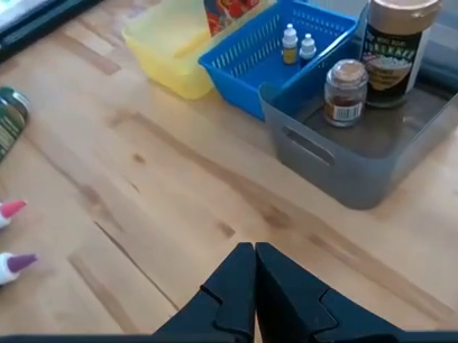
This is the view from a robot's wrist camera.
If the arm reached for the image centre instead of the grey plastic tray seen at (356, 161), which way would it need to shift to reach the grey plastic tray seen at (356, 161), left or right? Answer in JSON. Answer: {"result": "right"}
If this photo were mirrored left to right, would the part of the grey plastic tray seen at (356, 161) end up on the left half? Answer in JSON. Answer: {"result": "yes"}
Starting from the middle of the photo, should the arm slide left or right to avoid the small jar seen at (346, 82)? Answer in JSON. Answer: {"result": "left"}
